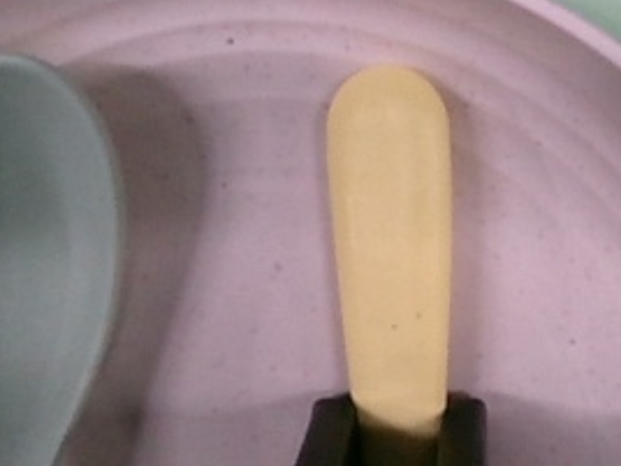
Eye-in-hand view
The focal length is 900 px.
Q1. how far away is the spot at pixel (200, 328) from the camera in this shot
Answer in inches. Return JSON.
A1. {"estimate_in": 6.8}

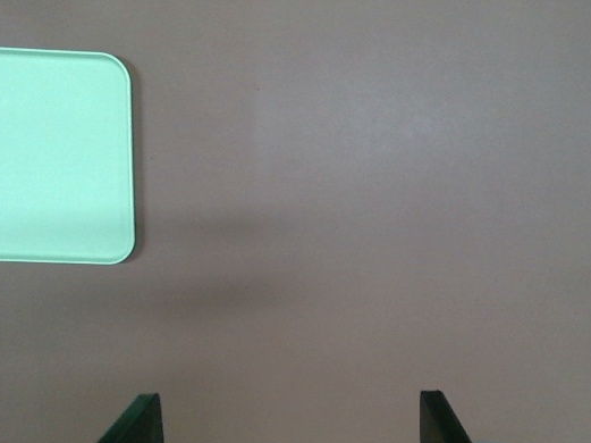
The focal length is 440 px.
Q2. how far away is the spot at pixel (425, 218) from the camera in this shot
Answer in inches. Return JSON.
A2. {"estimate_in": 22.8}

